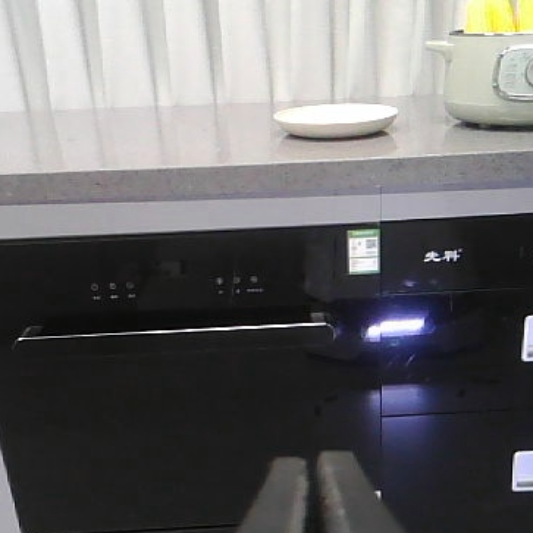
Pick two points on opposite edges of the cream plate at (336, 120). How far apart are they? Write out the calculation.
Physical size ≈ 17.6 cm
Endpoints: (278, 124), (395, 117)
Apparent size = √((395 − 278)² + (124 − 117)²) = 117 px
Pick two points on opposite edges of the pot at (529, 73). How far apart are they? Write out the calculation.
Physical size ≈ 12.5 cm
Endpoints: (528, 32), (532, 124)
Apparent size = √((532 − 528)² + (124 − 32)²) = 92 px
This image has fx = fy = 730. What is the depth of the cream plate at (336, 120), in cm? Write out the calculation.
Depth = focal length × physical size / apparent size = 730 × 17.6 / 117 = 109.8 cm
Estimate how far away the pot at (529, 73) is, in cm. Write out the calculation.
Depth = focal length × physical size / apparent size = 730 × 12.5 / 92 = 99.2 cm
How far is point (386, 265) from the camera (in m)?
1.03
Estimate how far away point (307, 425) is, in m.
1.12
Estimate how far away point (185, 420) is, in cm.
111.0
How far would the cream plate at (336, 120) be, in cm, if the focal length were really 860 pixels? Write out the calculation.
Depth = focal length × physical size / apparent size = 860 × 17.6 / 117 = 129.4 cm
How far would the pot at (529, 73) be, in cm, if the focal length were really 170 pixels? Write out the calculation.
Depth = focal length × physical size / apparent size = 170 × 12.5 / 92 = 23.1 cm
